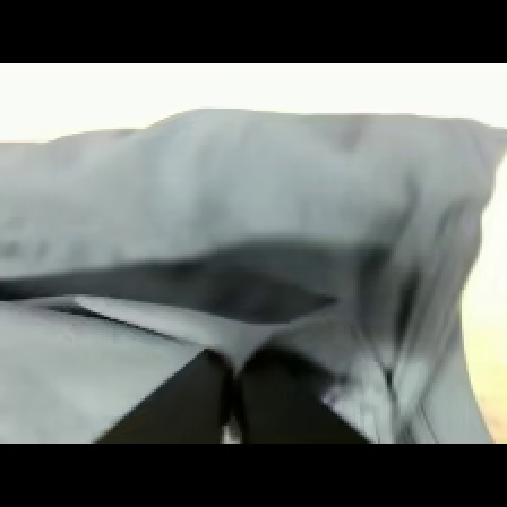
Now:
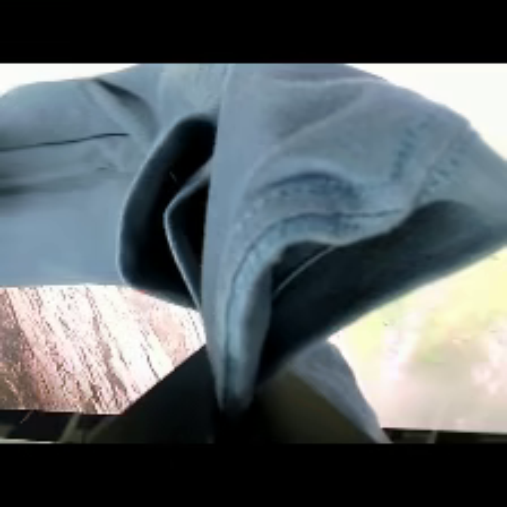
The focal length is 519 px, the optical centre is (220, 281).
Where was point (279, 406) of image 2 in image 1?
on the gripper
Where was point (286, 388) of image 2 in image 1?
on the gripper
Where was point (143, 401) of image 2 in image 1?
on the gripper
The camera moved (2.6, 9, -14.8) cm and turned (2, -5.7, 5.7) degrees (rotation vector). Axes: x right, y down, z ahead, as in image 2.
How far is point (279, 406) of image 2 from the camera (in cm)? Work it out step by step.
Match in image 1: it moves with the camera, so can't triangulate
Depth by eye ≈ 11.5 cm
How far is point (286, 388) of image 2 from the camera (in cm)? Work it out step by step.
Match in image 1: it moves with the camera, so can't triangulate
Depth by eye ≈ 12.4 cm
